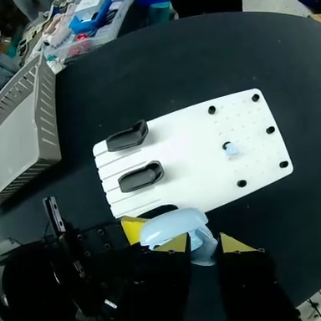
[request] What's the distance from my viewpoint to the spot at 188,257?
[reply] About 8.1 cm.
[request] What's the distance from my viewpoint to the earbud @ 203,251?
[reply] About 9.9 cm.
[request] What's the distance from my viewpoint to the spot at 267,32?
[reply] About 27.4 cm.
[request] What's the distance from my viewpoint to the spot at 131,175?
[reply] About 24.0 cm.
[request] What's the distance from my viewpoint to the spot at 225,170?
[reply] About 24.6 cm.
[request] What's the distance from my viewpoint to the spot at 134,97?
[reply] About 29.0 cm.
